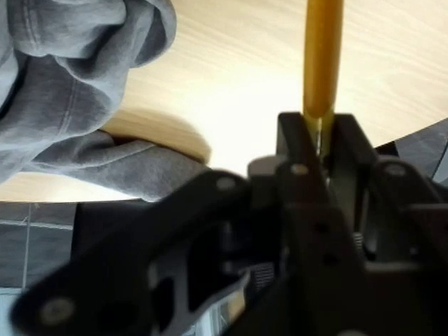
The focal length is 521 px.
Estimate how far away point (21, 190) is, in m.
0.707
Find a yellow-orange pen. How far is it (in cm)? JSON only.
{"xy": [324, 33], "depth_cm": 15.2}
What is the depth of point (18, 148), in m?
0.427
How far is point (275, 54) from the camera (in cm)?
48.5
